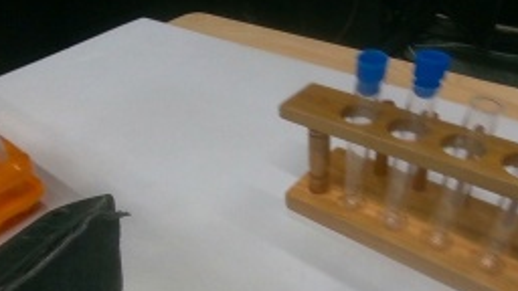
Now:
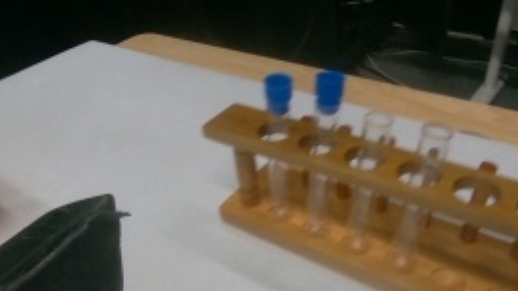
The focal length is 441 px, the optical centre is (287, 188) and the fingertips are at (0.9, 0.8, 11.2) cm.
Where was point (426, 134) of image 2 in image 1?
out of view
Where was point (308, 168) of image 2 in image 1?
[388, 156]
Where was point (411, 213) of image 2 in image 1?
[504, 210]
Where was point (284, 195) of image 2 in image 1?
[358, 183]
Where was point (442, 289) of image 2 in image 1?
out of view
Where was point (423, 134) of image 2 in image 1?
out of view
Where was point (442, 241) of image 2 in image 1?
out of view
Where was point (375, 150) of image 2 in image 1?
[475, 139]
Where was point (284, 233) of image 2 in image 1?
[356, 223]
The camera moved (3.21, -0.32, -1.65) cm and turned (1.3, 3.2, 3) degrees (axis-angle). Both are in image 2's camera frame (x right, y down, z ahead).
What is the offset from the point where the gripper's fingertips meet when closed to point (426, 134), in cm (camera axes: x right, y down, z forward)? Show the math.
In image 1: out of view, so can't triangulate
Estimated depth ≈ 21.4 cm
Right of the camera = (x - centre x) × depth / focal length = (426 - 287) × 21.4 / 441 = 6.7 cm
Down from the camera = (y - centre y) × depth / focal length = (134 - 188) × 21.4 / 441 = -2.6 cm
Offset = (right, down, depth) - fingertips = (6.7, -2.6, 21.4) - (0.9, 0.8, 11.2) = (5.8, -3.4, 10.2) cm
Between the fingers? no
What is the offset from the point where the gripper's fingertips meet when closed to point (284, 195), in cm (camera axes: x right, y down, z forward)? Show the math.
In image 1: (358, 183)
Lens distortion: small
With the camera's turn undone = (358, 183) rotated by (-1.3, -3.2, -3) degrees = (333, 190)
Shift in x = 333 - 284 = 49 px
Pixels from centre = 333 - 287 = 46 px
Depth = (focal length × move right - pixels from centre × move ahead) / shift = (441 × 3.21 - 46 × (-1.65)) / 49 = (1415.61 - (-75.9)) / 49 = 1491.51 / 49 = 30.4 cm
Right of the camera = (x - centre x) × depth / focal length = (284 - 287) × 30.4 / 441 = -0.2 cm
Down from the camera = (y - centre y) × depth / focal length = (195 - 188) × 30.4 / 441 = 0.5 cm
Offset = (right, down, depth) - fingertips = (-0.2, 0.5, 30.4) - (0.9, 0.8, 11.2) = (-1.1, -0.3, 19.2) cm
Between the fingers? no
